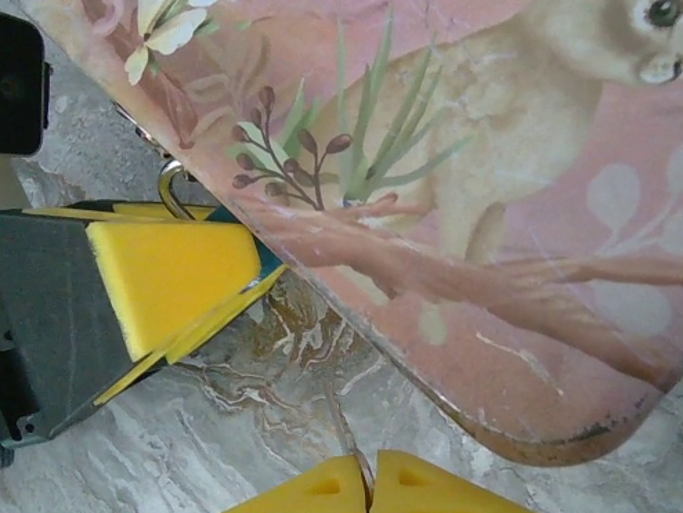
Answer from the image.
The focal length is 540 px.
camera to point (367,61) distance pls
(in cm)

8.8 cm

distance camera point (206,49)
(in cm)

10.7 cm

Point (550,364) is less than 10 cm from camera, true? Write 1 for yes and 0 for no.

1

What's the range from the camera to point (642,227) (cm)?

6.5 cm

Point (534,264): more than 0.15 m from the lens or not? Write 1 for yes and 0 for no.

0

